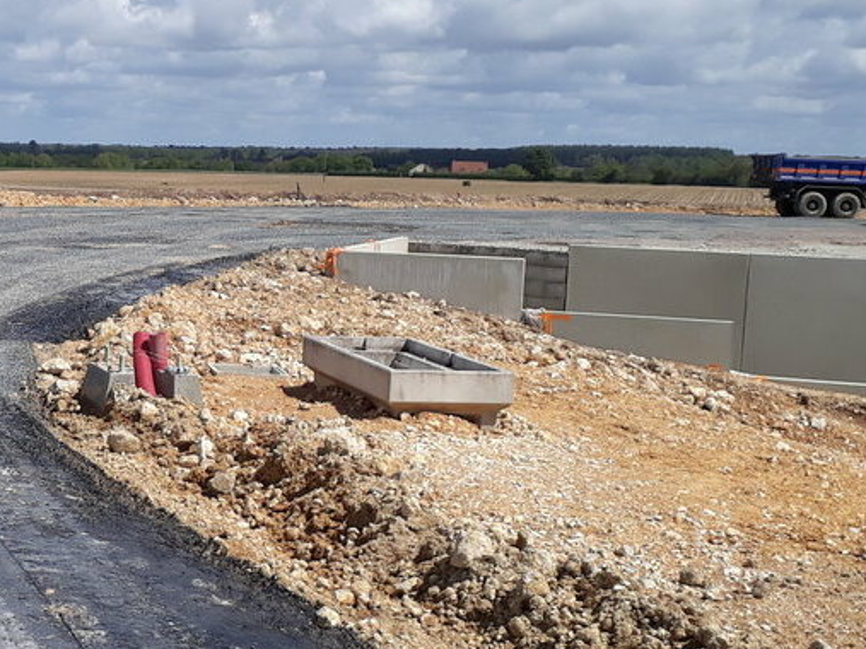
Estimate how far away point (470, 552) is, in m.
7.227
